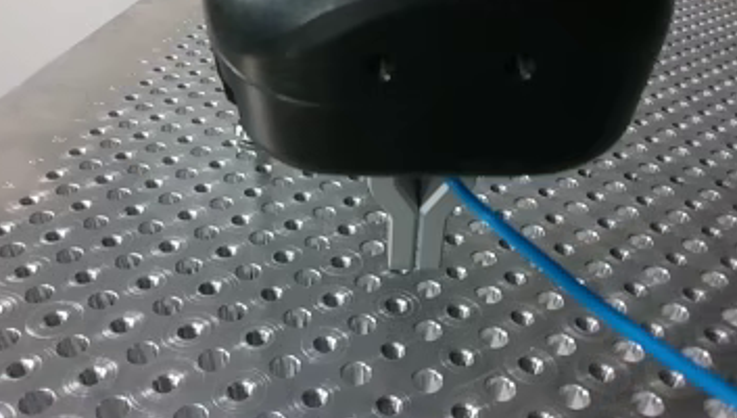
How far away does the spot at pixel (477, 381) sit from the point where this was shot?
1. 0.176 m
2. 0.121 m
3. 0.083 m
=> 1
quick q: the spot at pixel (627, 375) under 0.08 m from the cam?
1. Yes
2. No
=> 2
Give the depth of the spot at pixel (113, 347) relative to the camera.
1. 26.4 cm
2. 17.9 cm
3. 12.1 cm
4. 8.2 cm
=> 2
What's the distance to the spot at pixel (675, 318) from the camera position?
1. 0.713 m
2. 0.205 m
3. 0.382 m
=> 2
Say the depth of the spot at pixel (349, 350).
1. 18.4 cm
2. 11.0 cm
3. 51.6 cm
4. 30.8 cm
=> 1
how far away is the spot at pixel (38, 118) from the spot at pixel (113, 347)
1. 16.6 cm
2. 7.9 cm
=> 1
